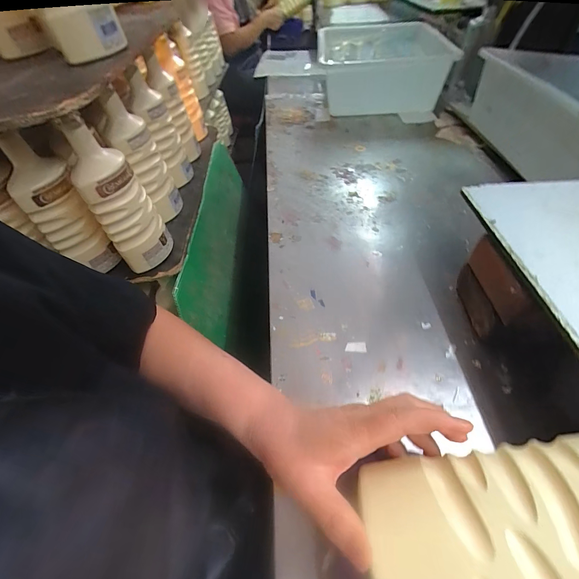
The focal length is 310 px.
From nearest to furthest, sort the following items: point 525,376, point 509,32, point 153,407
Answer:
point 153,407
point 525,376
point 509,32

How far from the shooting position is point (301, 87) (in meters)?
0.862

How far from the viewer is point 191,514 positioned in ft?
0.804

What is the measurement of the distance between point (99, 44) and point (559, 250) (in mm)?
602

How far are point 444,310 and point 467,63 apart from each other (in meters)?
0.785

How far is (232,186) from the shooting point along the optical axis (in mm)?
810

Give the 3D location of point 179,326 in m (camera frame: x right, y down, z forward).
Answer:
(-0.128, 0.044, 0.358)

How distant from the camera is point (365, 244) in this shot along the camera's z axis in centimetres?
55.6

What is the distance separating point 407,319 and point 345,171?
394 mm

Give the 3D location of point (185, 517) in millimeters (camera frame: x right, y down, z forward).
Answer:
(-80, 175, 236)

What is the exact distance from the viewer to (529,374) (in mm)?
375

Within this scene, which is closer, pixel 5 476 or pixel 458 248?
pixel 5 476

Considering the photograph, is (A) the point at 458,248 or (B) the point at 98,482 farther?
(A) the point at 458,248

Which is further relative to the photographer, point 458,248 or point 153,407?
point 458,248

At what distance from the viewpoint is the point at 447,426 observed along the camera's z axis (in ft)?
0.682

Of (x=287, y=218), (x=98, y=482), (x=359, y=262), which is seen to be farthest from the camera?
(x=287, y=218)

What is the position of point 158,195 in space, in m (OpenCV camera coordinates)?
(-0.232, -0.167, 0.544)

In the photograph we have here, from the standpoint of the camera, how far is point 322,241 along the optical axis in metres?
0.569

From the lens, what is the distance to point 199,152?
0.712m

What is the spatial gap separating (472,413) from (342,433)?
22.3cm

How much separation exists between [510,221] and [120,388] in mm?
462

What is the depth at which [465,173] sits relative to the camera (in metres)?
0.644

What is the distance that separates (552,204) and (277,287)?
15.19 inches
